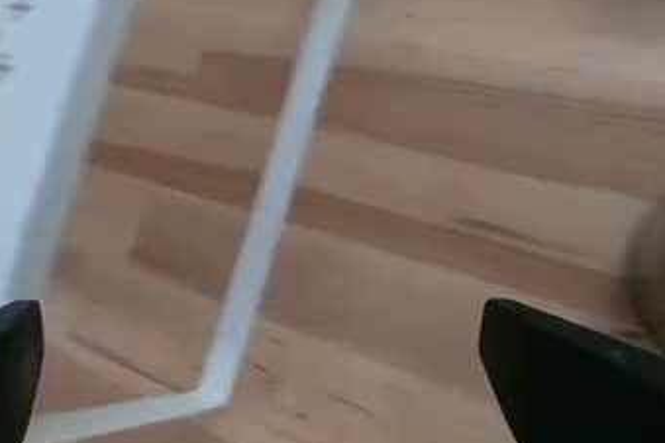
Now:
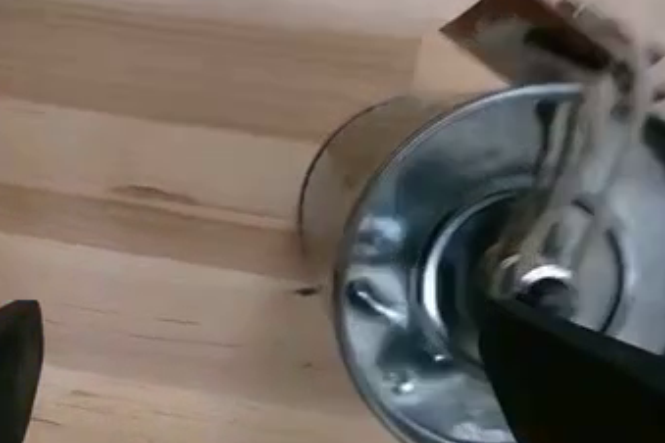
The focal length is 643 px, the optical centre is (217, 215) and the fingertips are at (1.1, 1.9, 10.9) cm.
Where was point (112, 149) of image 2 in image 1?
[460, 189]
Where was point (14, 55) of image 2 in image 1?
[396, 114]
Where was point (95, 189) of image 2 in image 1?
[437, 217]
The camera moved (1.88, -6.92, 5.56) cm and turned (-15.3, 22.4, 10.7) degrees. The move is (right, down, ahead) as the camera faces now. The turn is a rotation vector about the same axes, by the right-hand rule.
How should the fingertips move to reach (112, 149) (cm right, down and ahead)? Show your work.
In image 1: (460, 189)
Lens distortion: small
With the camera's turn undone = (460, 189) rotated by (15.3, -22.4, -10.7) degrees = (178, -5)
Shift in y = -5 - 149 = -154 px
Pixels from centre = -5 - 215 = -220 px
Depth = (focal length * move down - pixels from centre * move ahead) / shift = (643 * (-6.92) - (-220) * 5.56) / (-154) = (-4449.56 - (-1223.2)) / (-154) = -3226.36 / (-154) = 21.0 cm
Right of the camera = (x - centre x) * depth / focal length = (112 - 217) * 21.0 / 643 = -3.4 cm
Down from the camera = (y - centre y) * depth / focal length = (149 - 215) * 21.0 / 643 = -2.2 cm
Offset = (right, down, depth) - fingertips = (-3.4, -2.2, 21.0) - (1.1, 1.9, 10.9) = (-4.5, -4.1, 10.1) cm
Is that point where the fingertips would close? no
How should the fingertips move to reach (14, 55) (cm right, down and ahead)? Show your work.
In image 1: (396, 114)
Lens distortion: small
With the camera's turn undone = (396, 114) rotated by (15.3, -22.4, -10.7) degrees = (104, -80)
Shift in y = -80 - 55 = -135 px
Pixels from centre = -80 - 215 = -295 px
Depth = (focal length * move down - pixels from centre * move ahead) / shift = (643 * (-6.92) - (-295) * 5.56) / (-135) = (-4449.56 - (-1640.2)) / (-135) = -2809.36 / (-135) = 20.8 cm
Right of the camera = (x - centre x) * depth / focal length = (14 - 217) * 20.8 / 643 = -6.6 cm
Down from the camera = (y - centre y) * depth / focal length = (55 - 215) * 20.8 / 643 = -5.2 cm
Offset = (right, down, depth) - fingertips = (-6.6, -5.2, 20.8) - (1.1, 1.9, 10.9) = (-7.7, -7.1, 9.9) cm
Is that point where the fingertips would close? no
